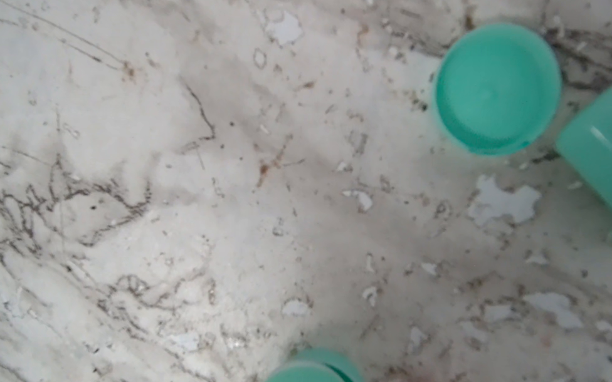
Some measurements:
Prompt: Work out how far the loose teal cap seen at (497, 87) is from the camera's viewpoint. Answer in a sentence.
Response: In this image, the depth of the loose teal cap seen at (497, 87) is roughly 10.1 cm.

Prompt: Work out how far pixel (234, 347) is from the camera's viewpoint. Answer in a sentence.
Response: In this image, the depth of pixel (234, 347) is roughly 11.8 cm.

Prompt: Work out how far pixel (258, 109) is from the camera's viewpoint. Answer in a sentence.
Response: In this image, the depth of pixel (258, 109) is roughly 11.1 cm.

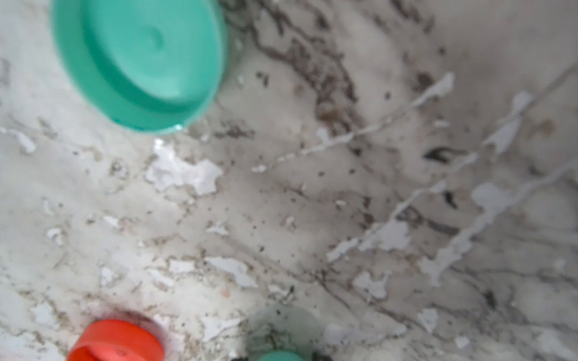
Prompt: Work out how far the teal cap seen at (137, 32) is from the camera's viewpoint. Answer in a sentence.
Response: In this image, the depth of the teal cap seen at (137, 32) is roughly 5.5 cm.

Prompt: Work out how far pixel (573, 271) is from the camera's viewpoint. Answer in a sentence.
Response: In this image, the depth of pixel (573, 271) is roughly 8.0 cm.

Prompt: Work out how far pixel (424, 345) is from the camera's viewpoint. Answer in a sentence.
Response: In this image, the depth of pixel (424, 345) is roughly 9.4 cm.

